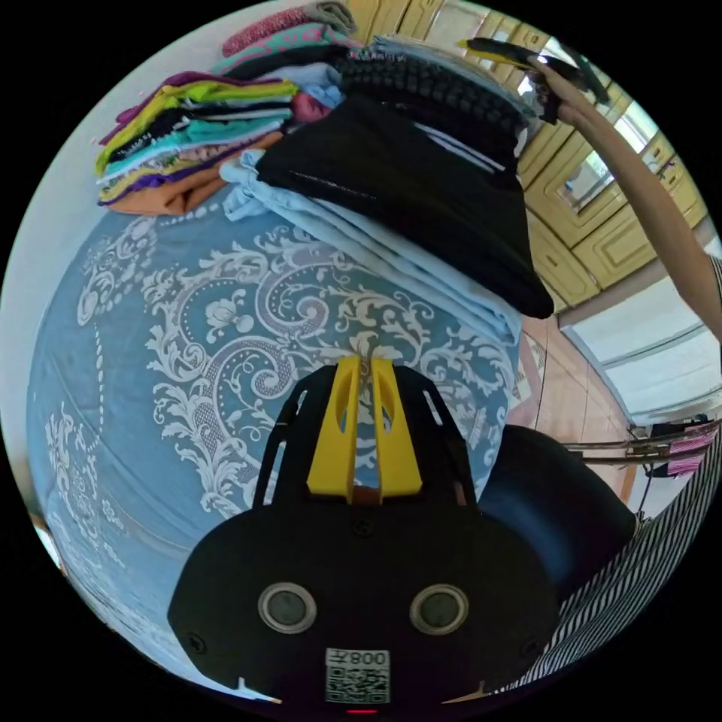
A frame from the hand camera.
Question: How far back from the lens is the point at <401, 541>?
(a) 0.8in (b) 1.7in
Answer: b

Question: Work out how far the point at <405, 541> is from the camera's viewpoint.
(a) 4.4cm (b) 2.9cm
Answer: a

